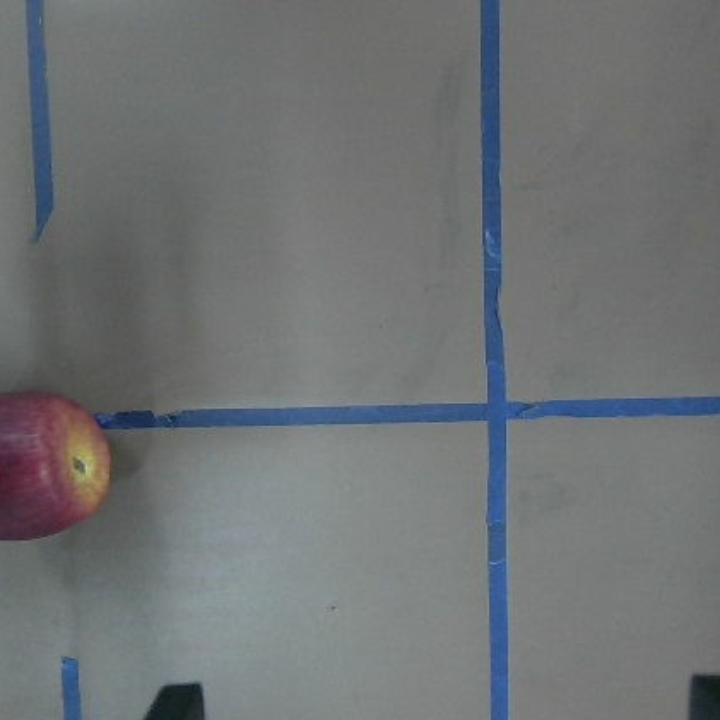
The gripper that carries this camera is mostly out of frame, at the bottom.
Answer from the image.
In the eye-in-hand camera, the up/down gap between the gripper's aim and the apple is 8mm up.
The lateral move that lines the hand up with the apple is 187mm to the left.
The apple lies at roughly 384mm from the camera.
